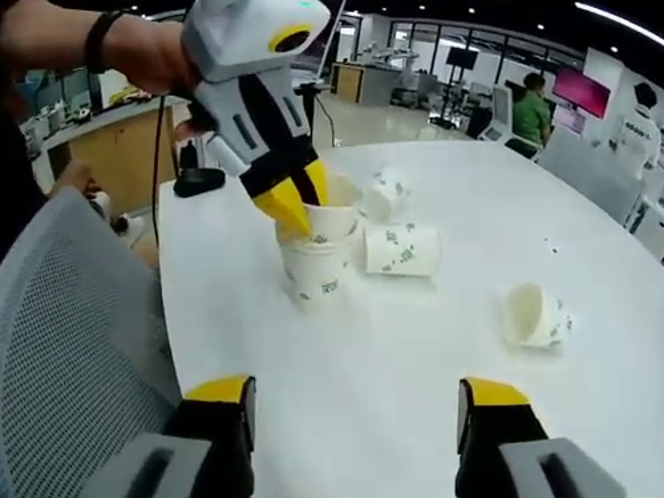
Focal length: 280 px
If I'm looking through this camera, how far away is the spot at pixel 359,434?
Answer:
Approx. 19.0 cm
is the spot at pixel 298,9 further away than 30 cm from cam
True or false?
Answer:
False
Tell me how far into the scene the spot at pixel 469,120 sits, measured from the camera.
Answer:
Approx. 371.5 cm
